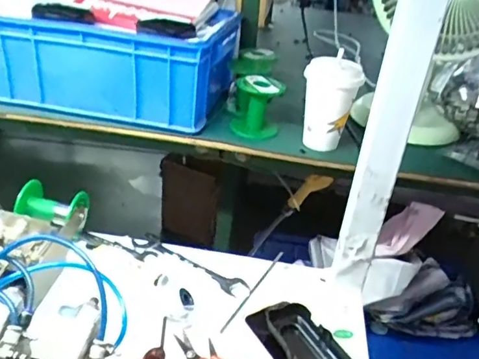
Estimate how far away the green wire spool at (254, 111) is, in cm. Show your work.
Opposite edges: (262, 75), (252, 139)
Physical span parallel to the image plane ≈ 9.3 cm
Apparent span = √((262 − 252)² + (139 − 75)²) = 65 px
Focal length ≈ 490 px
Distance from the camera = focal length × physical span ÷ apparent span = 490 × 9.3 ÷ 65 = 70.1 cm
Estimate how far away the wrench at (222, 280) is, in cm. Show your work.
Opposite edges: (146, 237), (249, 289)
Physical span parallel to the image plane ≈ 15.6 cm
Apparent span = √((249 − 146)² + (289 − 237)²) = 115 px
Distance from the camera = focal length × physical span ÷ apparent span = 490 × 15.6 ÷ 115 = 66.5 cm
